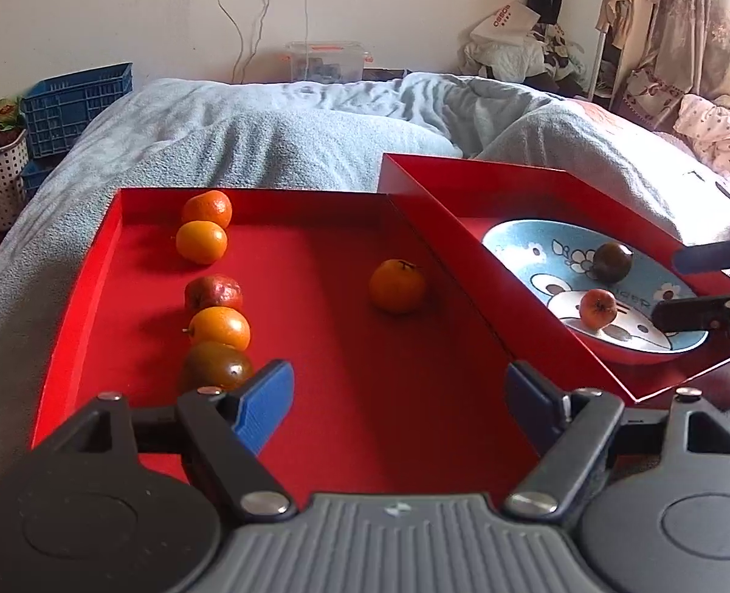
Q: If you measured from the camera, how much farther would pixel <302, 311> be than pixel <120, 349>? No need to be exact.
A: 0.06 m
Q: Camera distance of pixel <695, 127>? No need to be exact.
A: 1.58 m
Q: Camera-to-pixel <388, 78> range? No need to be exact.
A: 1.96 m
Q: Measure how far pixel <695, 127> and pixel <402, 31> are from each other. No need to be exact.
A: 1.50 m
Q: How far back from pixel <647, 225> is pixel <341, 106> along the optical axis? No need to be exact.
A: 0.61 m
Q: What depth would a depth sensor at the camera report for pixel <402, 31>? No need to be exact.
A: 1.96 m
